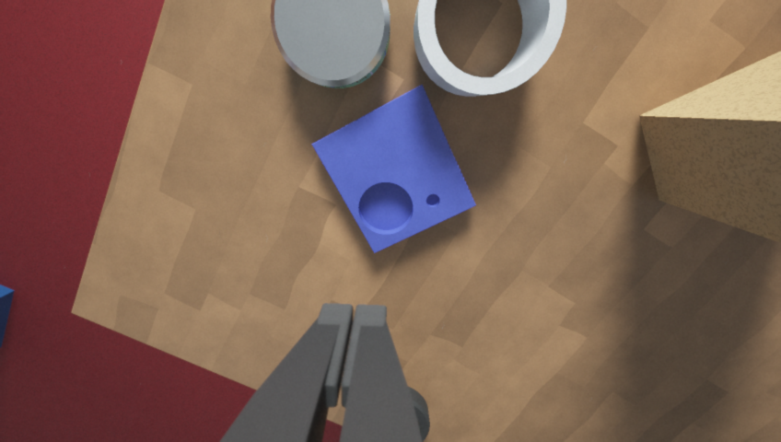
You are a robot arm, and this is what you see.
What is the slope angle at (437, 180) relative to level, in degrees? 0
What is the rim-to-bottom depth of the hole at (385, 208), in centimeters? 1
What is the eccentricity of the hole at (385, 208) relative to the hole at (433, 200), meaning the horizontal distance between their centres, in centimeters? 4
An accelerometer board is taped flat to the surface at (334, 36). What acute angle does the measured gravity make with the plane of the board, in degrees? 90
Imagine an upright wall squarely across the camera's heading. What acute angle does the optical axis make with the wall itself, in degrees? 19
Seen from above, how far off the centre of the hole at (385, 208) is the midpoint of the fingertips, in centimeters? 3
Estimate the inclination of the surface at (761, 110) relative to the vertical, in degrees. 0
